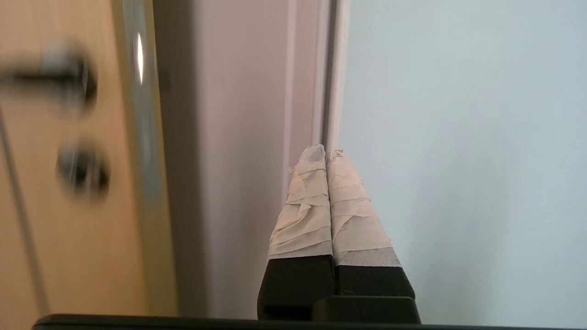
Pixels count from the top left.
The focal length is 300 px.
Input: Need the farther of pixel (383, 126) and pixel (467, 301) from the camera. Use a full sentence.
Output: Depth comparison of pixel (383, 126) and pixel (467, 301): the farther is pixel (467, 301).
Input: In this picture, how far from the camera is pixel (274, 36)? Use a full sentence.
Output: Along the camera's viewing axis, pixel (274, 36) is 442 mm out.
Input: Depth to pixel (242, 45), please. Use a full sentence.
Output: From the viewpoint of this photo, pixel (242, 45) is 449 mm away.
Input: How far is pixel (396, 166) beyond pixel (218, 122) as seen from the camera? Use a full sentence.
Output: Seen from the camera, pixel (396, 166) lies further off than pixel (218, 122) by about 115 mm.
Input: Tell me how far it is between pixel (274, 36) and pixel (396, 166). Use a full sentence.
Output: The distance separating pixel (274, 36) and pixel (396, 166) is roughly 340 mm.
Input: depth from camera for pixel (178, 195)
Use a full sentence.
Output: The distance between the lens and pixel (178, 195) is 531 mm.
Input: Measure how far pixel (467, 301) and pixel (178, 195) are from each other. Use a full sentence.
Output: The 3D distance between pixel (467, 301) and pixel (178, 195) comes to 687 mm.
